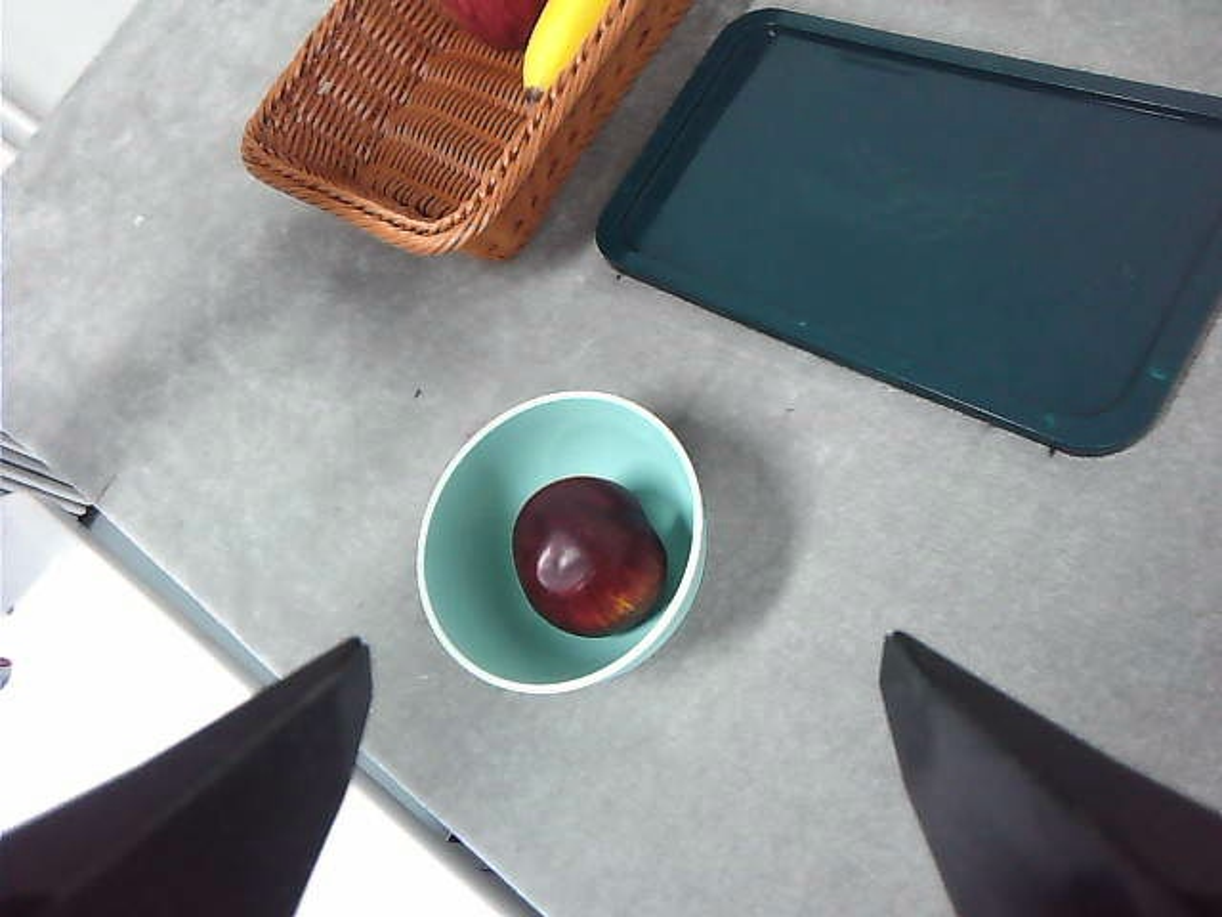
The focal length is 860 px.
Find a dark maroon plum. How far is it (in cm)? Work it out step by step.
Location: (589, 554)
Edges: (589, 478), (589, 635)
Size in pixels = 635 - 478 = 157 px
Physical size ≈ 6.1 cm
Depth = focal length × physical size / size in pixels = 860 × 6.1 / 157 = 33.4 cm
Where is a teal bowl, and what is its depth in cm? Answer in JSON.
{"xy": [461, 575], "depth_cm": 35.6}
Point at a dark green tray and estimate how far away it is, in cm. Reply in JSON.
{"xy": [917, 213], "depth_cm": 38.4}
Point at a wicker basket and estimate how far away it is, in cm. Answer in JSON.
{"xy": [430, 134], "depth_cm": 51.0}
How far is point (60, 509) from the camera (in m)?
0.525
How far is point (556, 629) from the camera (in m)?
0.362
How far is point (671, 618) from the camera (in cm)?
31.6
